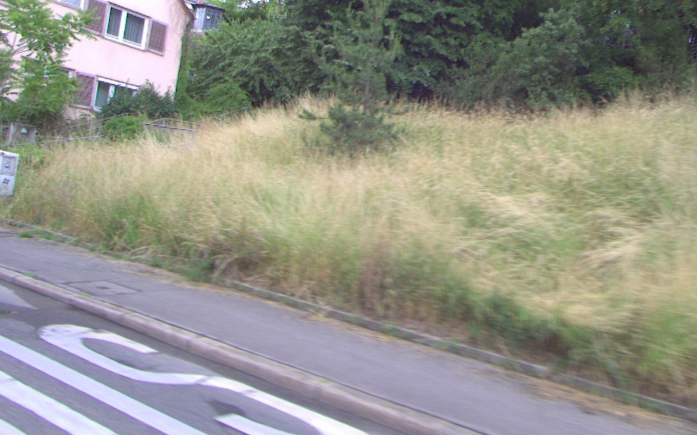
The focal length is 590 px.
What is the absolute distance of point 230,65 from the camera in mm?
34885

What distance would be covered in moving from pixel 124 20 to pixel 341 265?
73.2 ft

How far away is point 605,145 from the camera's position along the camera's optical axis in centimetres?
1085

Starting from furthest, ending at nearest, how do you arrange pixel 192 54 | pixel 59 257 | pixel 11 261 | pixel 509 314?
pixel 192 54
pixel 59 257
pixel 11 261
pixel 509 314

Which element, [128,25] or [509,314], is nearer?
[509,314]

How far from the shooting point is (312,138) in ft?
55.5

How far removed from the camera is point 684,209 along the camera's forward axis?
26.9ft

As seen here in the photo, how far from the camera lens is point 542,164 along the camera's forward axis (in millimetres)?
10253

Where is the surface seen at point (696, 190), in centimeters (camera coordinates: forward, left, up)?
(835, -527, 39)

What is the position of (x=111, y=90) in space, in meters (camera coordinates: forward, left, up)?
(26.08, 9.77, 5.14)

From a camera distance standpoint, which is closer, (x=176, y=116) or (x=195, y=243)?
(x=195, y=243)

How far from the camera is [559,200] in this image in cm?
932

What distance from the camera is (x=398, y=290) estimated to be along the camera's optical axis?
6.79 meters

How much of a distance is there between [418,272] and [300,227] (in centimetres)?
208

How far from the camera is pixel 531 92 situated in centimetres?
2054

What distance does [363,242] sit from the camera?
729 cm

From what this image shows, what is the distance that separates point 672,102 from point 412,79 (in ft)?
32.8

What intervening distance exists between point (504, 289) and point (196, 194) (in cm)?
577

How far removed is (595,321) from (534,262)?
2713 millimetres

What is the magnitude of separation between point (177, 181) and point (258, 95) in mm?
21724

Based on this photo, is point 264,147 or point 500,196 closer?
point 500,196

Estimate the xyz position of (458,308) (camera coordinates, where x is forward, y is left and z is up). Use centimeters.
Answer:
(622, -118, -94)

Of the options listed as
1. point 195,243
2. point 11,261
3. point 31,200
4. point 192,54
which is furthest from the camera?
point 192,54
